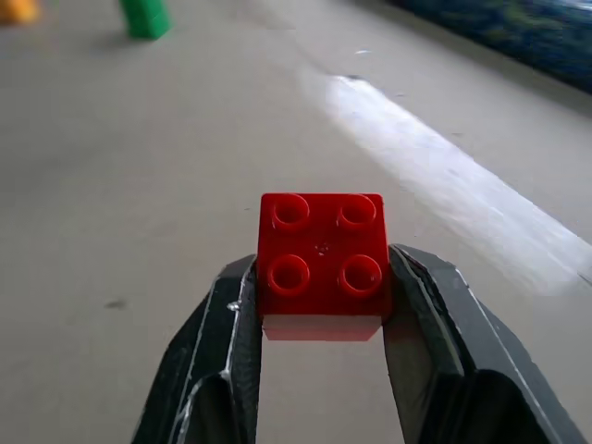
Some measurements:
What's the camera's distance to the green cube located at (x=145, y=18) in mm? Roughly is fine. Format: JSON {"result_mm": 320}
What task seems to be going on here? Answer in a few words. Picking up toy blocks
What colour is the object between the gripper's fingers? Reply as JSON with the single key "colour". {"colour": "red"}
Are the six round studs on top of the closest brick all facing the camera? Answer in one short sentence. The closest brick has four studs on top, not six, and they all face the camera.
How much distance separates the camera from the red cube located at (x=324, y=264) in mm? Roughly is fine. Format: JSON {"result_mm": 86}
